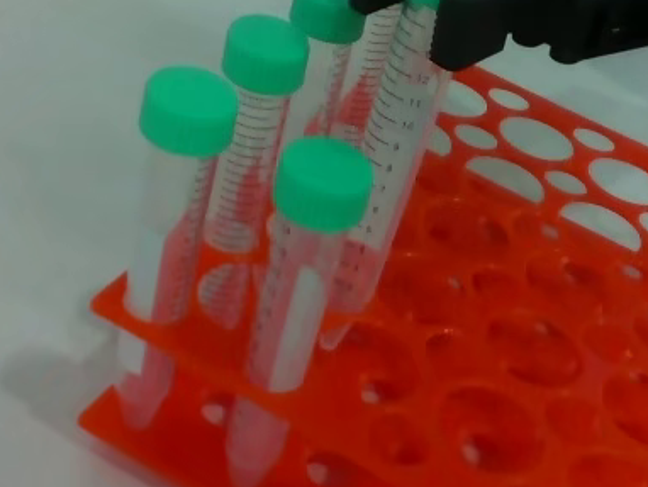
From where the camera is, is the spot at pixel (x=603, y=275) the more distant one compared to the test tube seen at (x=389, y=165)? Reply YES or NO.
YES
